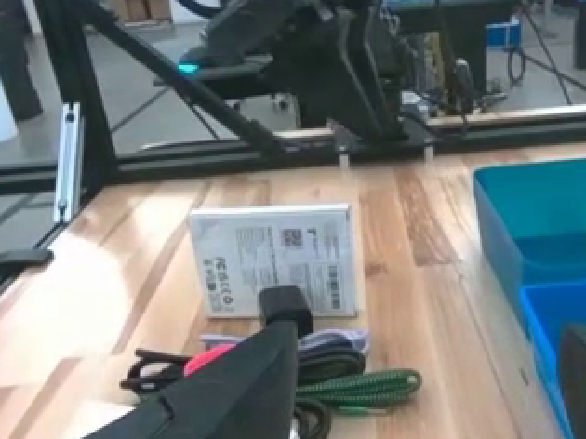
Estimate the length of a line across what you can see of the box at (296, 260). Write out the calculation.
Physical size ≈ 11.6 cm
Opposite edges: (197, 264), (353, 259)
Apparent size = √((353 − 197)² + (264 − 259)²) = 156 px
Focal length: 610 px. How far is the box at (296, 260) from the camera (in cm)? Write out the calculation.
Depth = focal length × physical size ÷ apparent size = 610 × 11.6 ÷ 156 = 45.4 cm
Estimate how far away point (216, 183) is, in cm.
74.8
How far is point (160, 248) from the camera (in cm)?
58.9
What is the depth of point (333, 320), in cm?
45.1
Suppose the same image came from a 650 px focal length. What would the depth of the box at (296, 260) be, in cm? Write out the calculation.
Depth = focal length × physical size ÷ apparent size = 650 × 11.6 ÷ 156 = 48.3 cm
